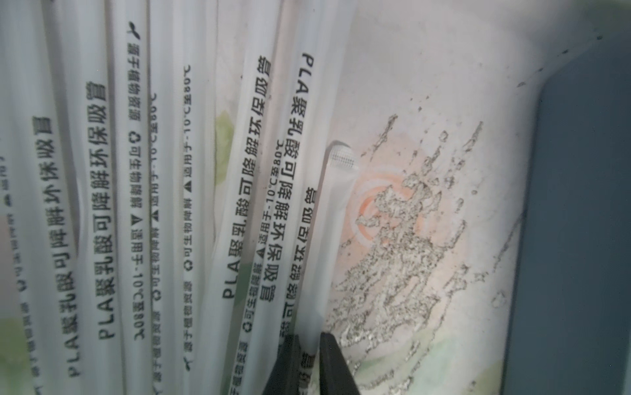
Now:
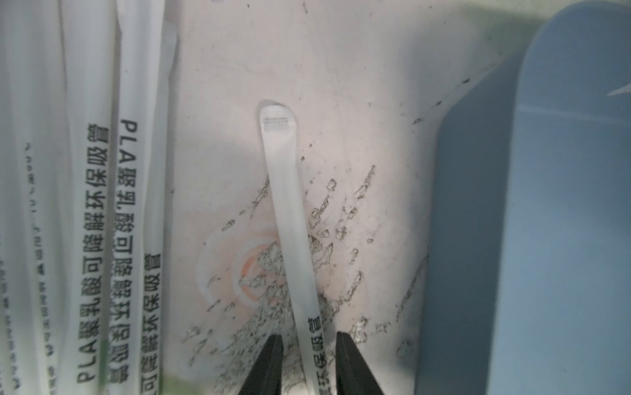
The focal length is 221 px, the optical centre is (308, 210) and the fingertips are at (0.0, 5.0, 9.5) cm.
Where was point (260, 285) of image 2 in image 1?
[374, 225]
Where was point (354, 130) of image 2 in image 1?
[466, 87]
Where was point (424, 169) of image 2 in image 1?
[525, 130]
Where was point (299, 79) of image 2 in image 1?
[422, 35]
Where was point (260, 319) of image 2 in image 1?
[373, 258]
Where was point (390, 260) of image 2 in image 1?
[491, 212]
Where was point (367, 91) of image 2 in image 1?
[480, 53]
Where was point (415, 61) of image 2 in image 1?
[522, 29]
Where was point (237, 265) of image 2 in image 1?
[355, 203]
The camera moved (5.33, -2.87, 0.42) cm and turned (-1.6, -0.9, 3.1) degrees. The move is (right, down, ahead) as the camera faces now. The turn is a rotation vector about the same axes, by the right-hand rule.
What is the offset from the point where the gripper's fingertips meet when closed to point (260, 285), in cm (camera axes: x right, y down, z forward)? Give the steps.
Match in image 1: (374, 225)
Lens distortion: small
With the camera's turn undone = (374, 225) rotated by (1.6, 0.9, -3.1) degrees = (378, 215)
Parallax in x = 378 - 260 = 118 px
Pixels from centre = 378 - 308 = 70 px
Depth = (focal length * move right - pixels from centre * move ahead) / parallax = (221 * 5.33 - 70 * 0.42) / 118 = (1177.93 - 29.4) / 118 = 1148.53 / 118 = 9.7 cm
Right of the camera: about -2.1 cm
Down from the camera: about 3.0 cm
From the fingertips = (right, down, depth) - fingertips = (-2.1, 3.0, 9.7) - (0.0, 5.0, 9.5) = (-2.1, -2.0, 0.2) cm
If I closed now, would that point be between the fingertips? maybe
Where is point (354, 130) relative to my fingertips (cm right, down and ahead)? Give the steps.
Match in image 1: (466, 87)
Lens distortion: small
With the camera's turn undone = (466, 87) rotated by (1.6, 0.9, -3.1) degrees = (467, 69)
Parallax in x = 467 - 354 = 113 px
Pixels from centre = 467 - 308 = 159 px
Depth = (focal length * move right - pixels from centre * move ahead) / parallax = (221 * 5.33 - 159 * 0.42) / 113 = (1177.93 - 66.78) / 113 = 1111.15 / 113 = 9.8 cm
Right of the camera: about 2.1 cm
Down from the camera: about -3.3 cm
From the fingertips = (right, down, depth) - fingertips = (2.1, -3.3, 9.8) - (0.0, 5.0, 9.5) = (2.1, -8.3, 0.3) cm
If I closed now, would that point be between the fingertips? no
